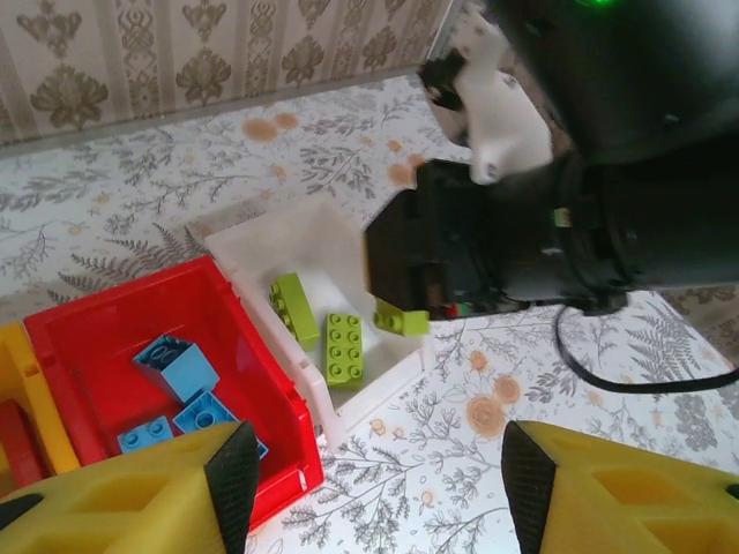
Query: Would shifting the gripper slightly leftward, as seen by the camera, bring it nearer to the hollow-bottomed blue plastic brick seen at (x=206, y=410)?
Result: Yes.
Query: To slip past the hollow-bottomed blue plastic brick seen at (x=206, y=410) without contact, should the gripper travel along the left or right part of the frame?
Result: Right.
